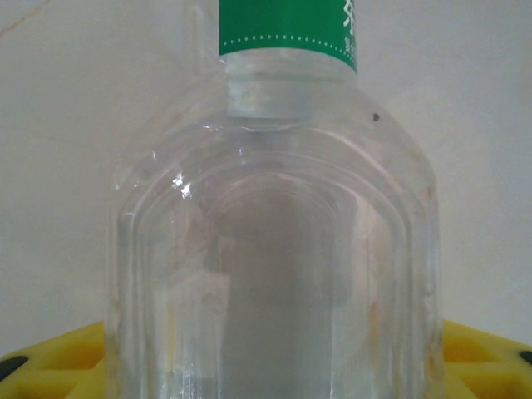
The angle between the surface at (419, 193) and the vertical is 90°.
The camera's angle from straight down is 4°.
